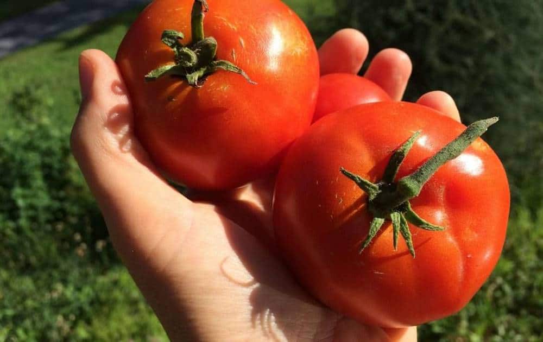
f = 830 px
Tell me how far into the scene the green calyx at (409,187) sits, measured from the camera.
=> Roughly 0.260m from the viewpoint.
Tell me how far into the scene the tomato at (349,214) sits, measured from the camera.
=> Roughly 0.273m from the viewpoint.
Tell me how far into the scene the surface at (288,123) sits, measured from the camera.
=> Roughly 0.303m from the viewpoint.
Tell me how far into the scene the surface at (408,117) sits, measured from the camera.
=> Roughly 0.287m from the viewpoint.
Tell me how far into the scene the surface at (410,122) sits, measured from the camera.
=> Roughly 0.285m from the viewpoint.
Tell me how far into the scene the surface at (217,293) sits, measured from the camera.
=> Roughly 0.300m from the viewpoint.
